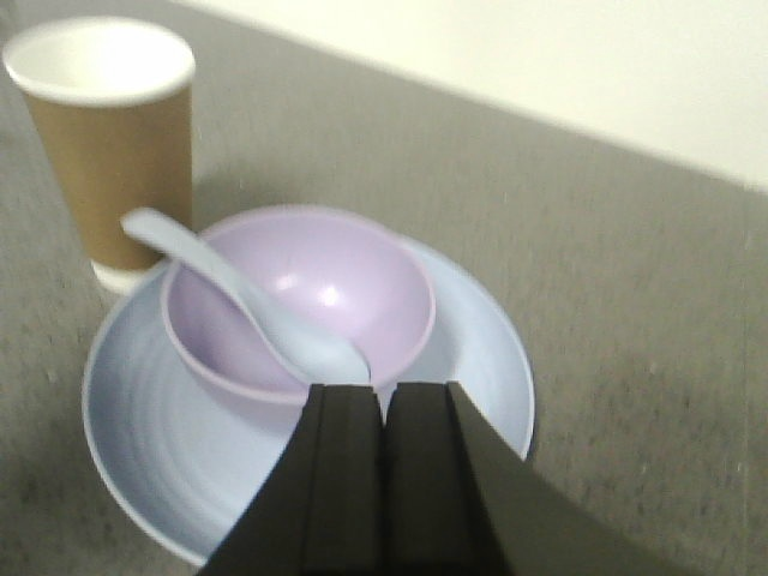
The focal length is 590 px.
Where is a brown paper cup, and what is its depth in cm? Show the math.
Pixel: (105, 83)
Opposite edges: (54, 171), (189, 112)
Size in the image = √((189 − 54)² + (171 − 112)²) = 147 px
Physical size ≈ 7.6 cm
Distance = focal length × physical size / size in the image = 590 × 7.6 / 147 = 30.5 cm
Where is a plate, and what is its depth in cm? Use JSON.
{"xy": [183, 455], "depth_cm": 27.9}
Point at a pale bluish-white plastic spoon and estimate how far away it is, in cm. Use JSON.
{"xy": [316, 354], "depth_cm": 33.1}
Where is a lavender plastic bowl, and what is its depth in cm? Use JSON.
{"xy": [331, 263], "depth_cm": 35.1}
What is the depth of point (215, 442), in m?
0.286
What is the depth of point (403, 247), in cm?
33.1
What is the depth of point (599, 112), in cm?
59.2
